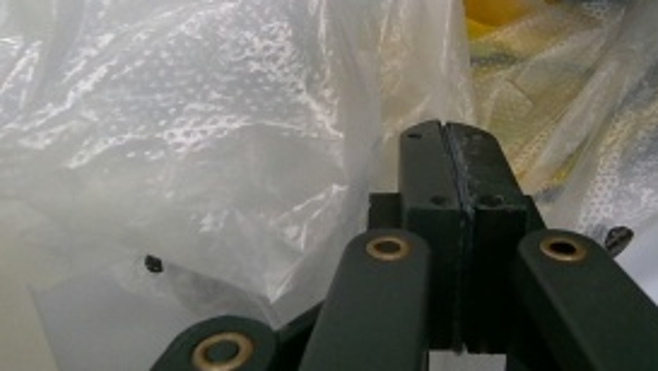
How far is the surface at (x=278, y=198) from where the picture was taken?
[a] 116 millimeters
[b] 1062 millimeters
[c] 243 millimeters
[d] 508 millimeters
[a]
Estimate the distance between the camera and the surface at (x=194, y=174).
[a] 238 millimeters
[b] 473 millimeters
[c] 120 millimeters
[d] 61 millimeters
[c]
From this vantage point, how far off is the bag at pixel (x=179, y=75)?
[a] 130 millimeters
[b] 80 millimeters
[a]
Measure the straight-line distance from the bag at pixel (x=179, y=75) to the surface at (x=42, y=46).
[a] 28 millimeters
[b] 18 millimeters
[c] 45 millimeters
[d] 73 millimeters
[c]
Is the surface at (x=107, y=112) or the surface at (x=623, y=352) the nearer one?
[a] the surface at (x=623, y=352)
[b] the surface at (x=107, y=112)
[a]
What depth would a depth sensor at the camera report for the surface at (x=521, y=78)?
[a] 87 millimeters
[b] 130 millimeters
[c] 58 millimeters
[b]
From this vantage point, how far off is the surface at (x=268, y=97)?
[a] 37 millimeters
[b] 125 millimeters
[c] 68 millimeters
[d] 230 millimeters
[b]
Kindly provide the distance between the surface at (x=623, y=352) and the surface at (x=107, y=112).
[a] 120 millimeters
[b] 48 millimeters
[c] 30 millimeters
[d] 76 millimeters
[a]
